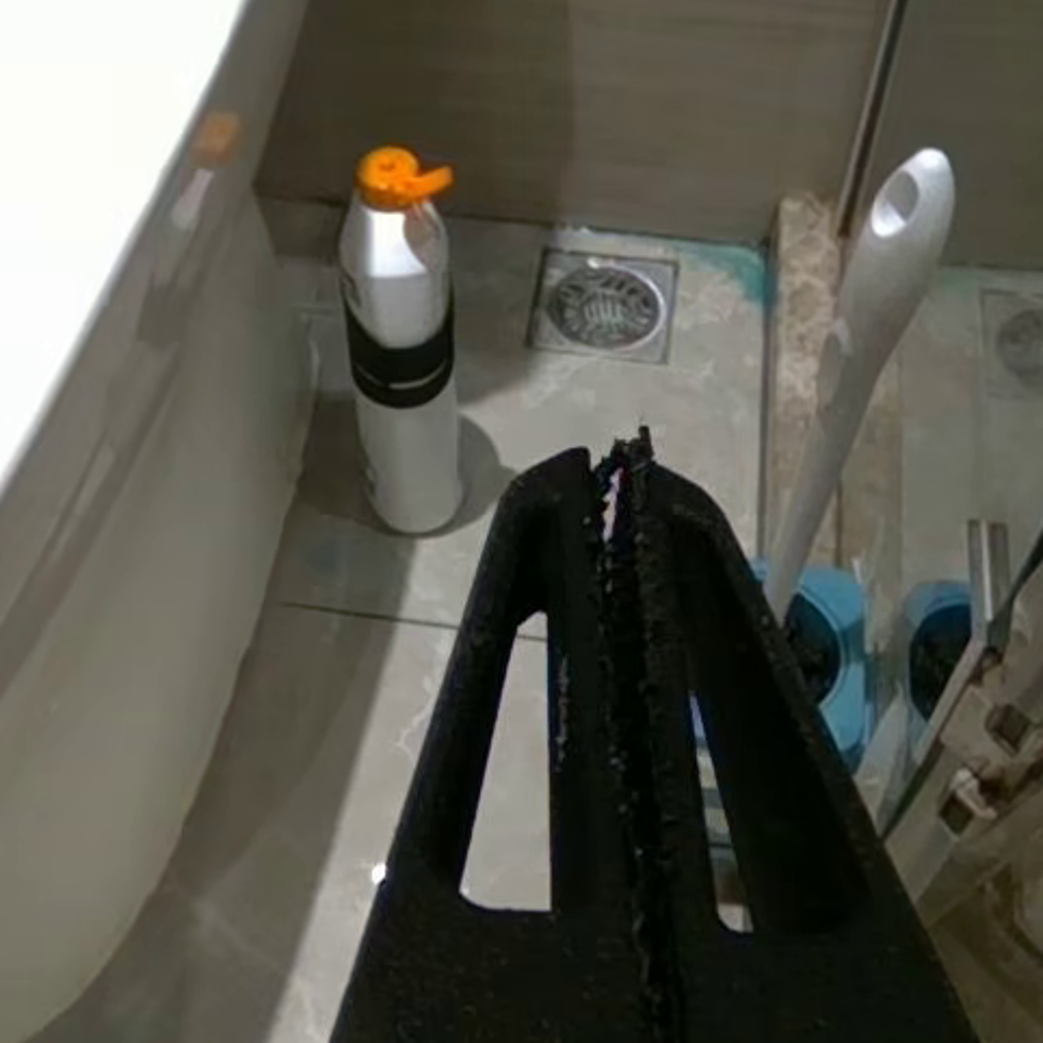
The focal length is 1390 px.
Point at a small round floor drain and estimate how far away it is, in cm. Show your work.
Location: (598, 304)
Endpoints: (545, 297), (660, 316)
Apparent size = √((660 − 545)² + (316 − 297)²) = 117 px
Actual size ≈ 8.1 cm
Distance = focal length × actual size ÷ apparent size = 1390 × 8.1 ÷ 117 = 96.2 cm
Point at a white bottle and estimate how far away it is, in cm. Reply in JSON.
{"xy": [397, 239], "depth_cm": 68.4}
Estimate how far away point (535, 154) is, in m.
0.96
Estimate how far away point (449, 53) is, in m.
0.90
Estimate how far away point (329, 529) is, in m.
0.88
